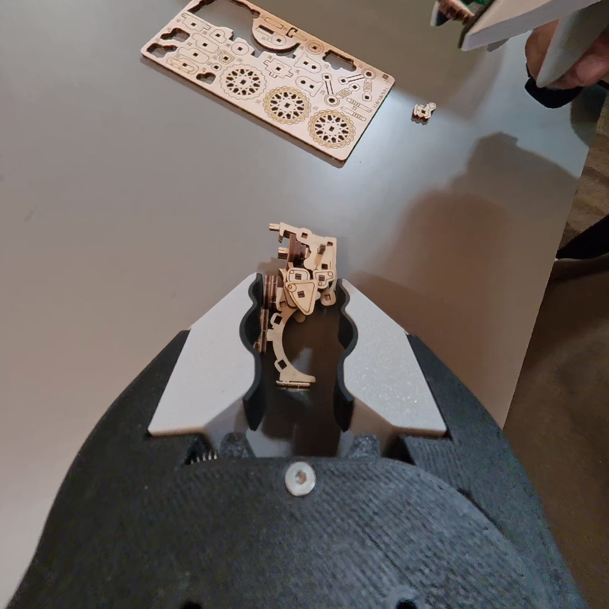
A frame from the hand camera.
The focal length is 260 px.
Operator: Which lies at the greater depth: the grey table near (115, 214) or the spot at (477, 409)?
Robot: the grey table near (115, 214)
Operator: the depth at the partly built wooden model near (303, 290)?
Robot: 12.7 cm
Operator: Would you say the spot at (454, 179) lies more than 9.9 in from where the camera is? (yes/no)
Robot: no
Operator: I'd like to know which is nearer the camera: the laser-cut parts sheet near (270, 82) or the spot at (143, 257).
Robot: the spot at (143, 257)
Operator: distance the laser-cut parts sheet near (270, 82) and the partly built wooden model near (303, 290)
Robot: 16.9 cm
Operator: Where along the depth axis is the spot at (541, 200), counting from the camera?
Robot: 18.8 cm
